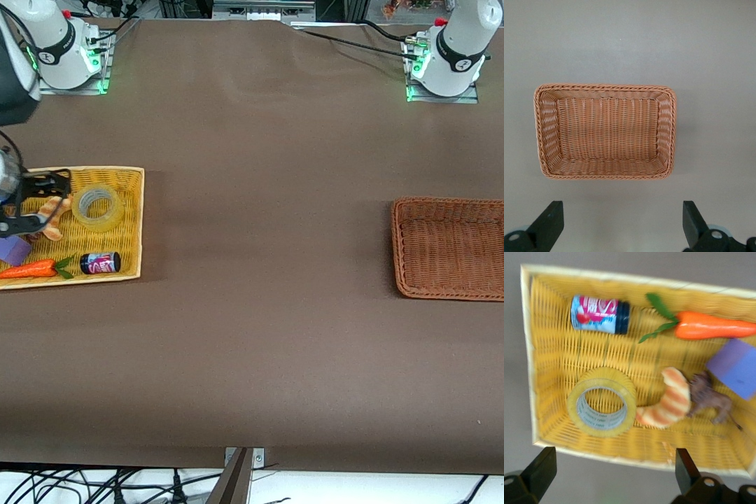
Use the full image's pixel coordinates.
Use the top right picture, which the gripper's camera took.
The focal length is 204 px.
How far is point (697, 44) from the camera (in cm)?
53.0
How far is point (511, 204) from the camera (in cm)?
59.9
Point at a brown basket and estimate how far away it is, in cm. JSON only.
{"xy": [605, 87], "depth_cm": 48.5}
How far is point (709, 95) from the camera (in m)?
0.56
